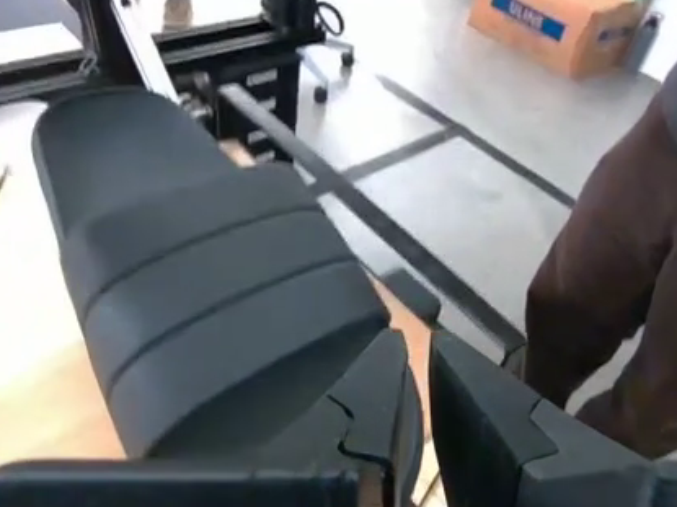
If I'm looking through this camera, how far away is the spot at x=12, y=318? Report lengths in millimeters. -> 219 mm.
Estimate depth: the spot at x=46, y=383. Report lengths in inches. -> 7.9 in.
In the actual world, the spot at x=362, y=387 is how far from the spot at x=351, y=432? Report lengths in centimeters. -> 1.4 cm.
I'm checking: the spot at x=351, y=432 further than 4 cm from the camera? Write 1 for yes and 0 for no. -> 1
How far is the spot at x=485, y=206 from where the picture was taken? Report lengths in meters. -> 1.641 m.
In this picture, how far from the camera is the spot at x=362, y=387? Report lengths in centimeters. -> 7.6 cm.
